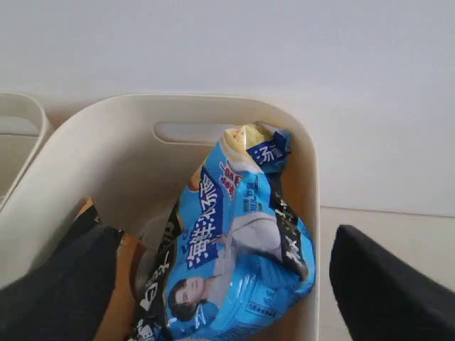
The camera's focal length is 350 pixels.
In this camera frame, the fingers aim at the blue bag near 234,270 once they move down.
The lateral offset of the orange bag near 126,285 from the gripper fingertips is 6.4 cm to the left.
The lateral shift required before the jaws line up with the blue bag near 234,270 is 0.5 cm to the right.
Moving straight along its axis, the tool tip reaches the level of the blue bag near 234,270 after 2.8 cm.
The axial distance from the jaws to the orange bag near 126,285 is 8.7 cm.
